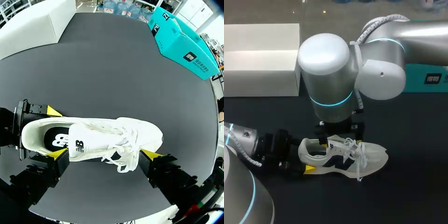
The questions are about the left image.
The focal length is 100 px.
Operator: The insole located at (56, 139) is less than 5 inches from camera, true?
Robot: No
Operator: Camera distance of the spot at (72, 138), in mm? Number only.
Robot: 152
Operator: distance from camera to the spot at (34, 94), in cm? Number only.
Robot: 21
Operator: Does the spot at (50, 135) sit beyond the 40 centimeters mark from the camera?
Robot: No
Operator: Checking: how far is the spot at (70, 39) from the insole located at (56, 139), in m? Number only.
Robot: 0.34
